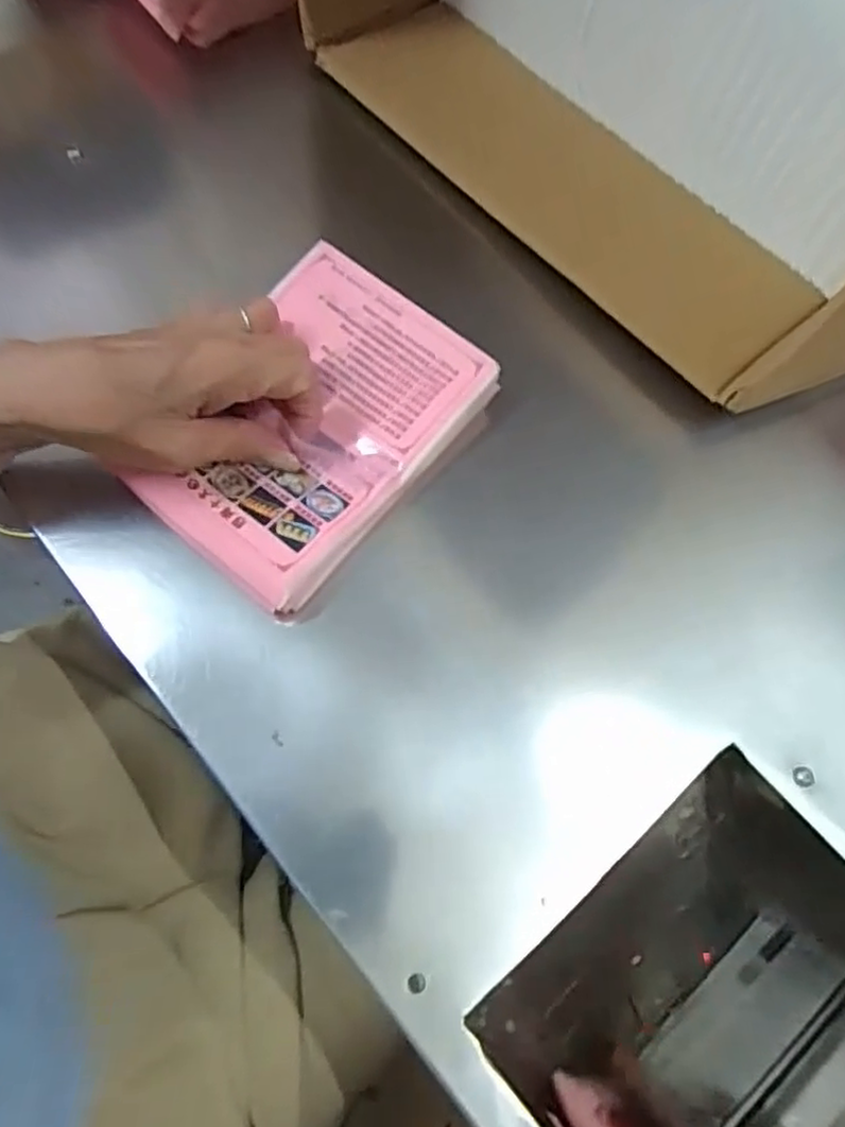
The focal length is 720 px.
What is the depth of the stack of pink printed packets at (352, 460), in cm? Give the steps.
Edges: (417, 304), (202, 554)
Actual span ≈ 17.0 cm
Apparent span = √((417 - 202)² + (554 - 304)²) = 330 px
Depth = focal length · actual span / apparent span = 720 · 17.0 / 330 = 37.1 cm
